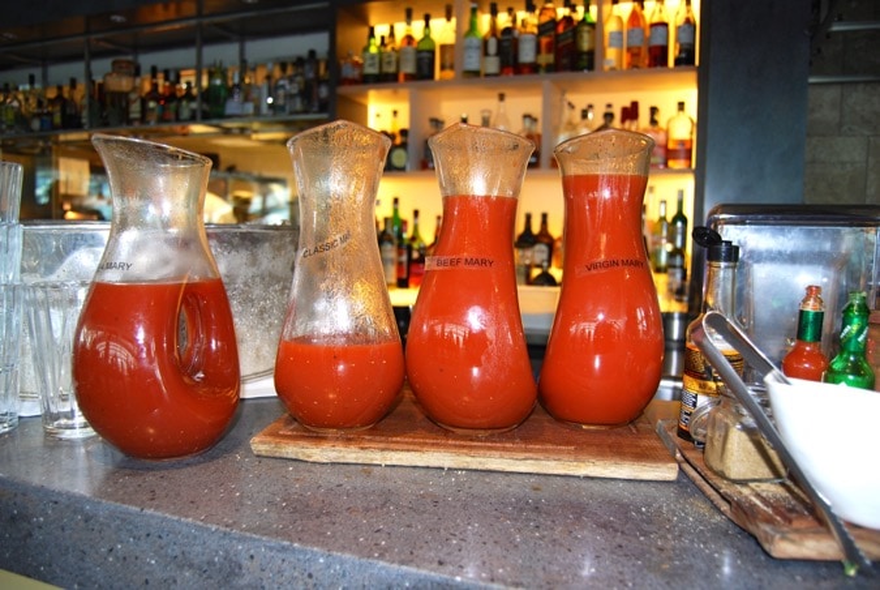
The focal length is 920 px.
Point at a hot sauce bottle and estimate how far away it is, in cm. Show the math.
Pixel: (808, 340)
Opposite edges: (803, 377), (815, 285)
Apparent span = sqrt((815 - 803)**2 + (377 - 285)**2) = 93 px
Real span ~ 9.1 cm
Depth = focal length * real span / apparent span = 920 * 9.1 / 93 = 90.0 cm
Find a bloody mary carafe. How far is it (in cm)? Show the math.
Pixel: (157, 312)
Opposite edges: (151, 142), (162, 458)
Apparent span = sqrt((162 - 151)**2 + (458 - 142)**2) = 316 px
Real span ~ 28.7 cm
Depth = focal length * real span / apparent span = 920 * 28.7 / 316 = 83.6 cm
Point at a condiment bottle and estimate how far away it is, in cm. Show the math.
Pixel: (720, 303)
Opposite edges: (691, 439), (720, 238)
Apparent span = sqrt((720 - 691)**2 + (439 - 238)**2) = 203 px
Real span ~ 19.6 cm
Depth = focal length * real span / apparent span = 920 * 19.6 / 203 = 88.8 cm
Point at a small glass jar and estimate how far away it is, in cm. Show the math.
Pixel: (735, 439)
Opposite edges: (711, 402), (764, 481)
Apparent span = sqrt((764 - 711)**2 + (481 - 402)**2) = 95 px
Real span ~ 8.2 cm
Depth = focal length * real span / apparent span = 920 * 8.2 / 95 = 79.4 cm
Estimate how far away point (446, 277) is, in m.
0.890
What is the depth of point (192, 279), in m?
0.856
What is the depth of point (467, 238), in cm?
89.4
